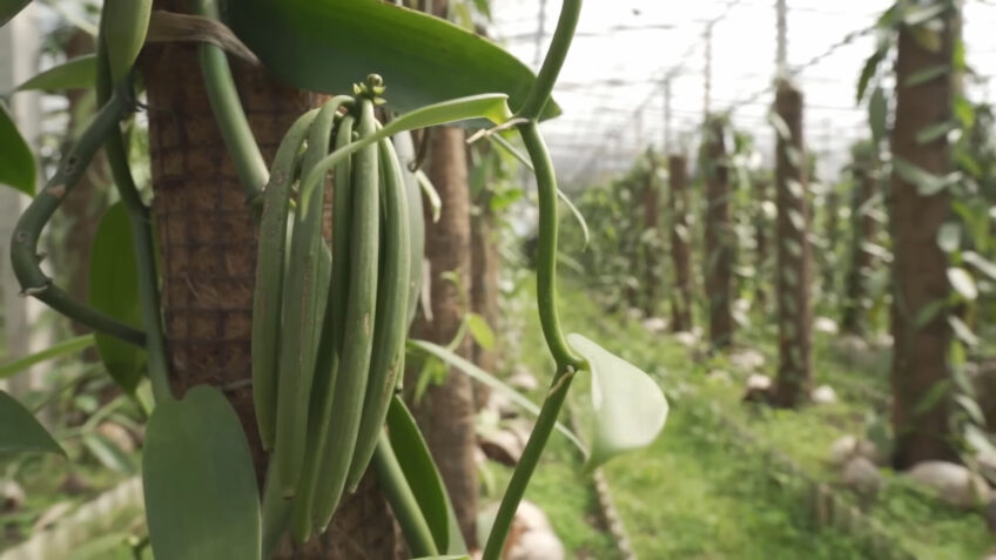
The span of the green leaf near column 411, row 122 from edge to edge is 2.7 cm.
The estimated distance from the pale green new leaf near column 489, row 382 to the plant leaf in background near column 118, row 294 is 22.1 cm.
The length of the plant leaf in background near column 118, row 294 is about 10.6 cm.
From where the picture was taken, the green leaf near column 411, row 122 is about 37.5 cm away.
